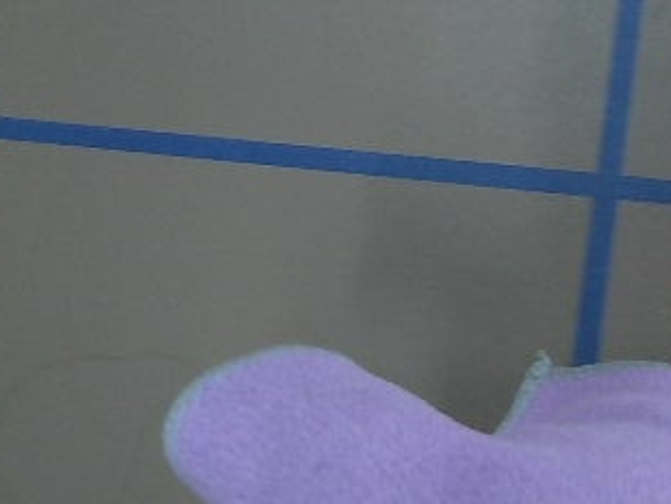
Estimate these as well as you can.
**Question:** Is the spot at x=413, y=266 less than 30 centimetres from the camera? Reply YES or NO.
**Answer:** NO

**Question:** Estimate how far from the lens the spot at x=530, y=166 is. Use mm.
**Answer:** 409 millimetres from the camera.

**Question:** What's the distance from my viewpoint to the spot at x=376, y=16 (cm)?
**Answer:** 44.0 centimetres or so.

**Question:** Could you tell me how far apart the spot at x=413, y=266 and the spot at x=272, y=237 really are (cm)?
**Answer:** About 6.0 centimetres apart.

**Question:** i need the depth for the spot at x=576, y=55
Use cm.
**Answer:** Approximately 41.7 centimetres.

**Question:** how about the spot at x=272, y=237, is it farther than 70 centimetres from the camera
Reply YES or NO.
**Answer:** NO

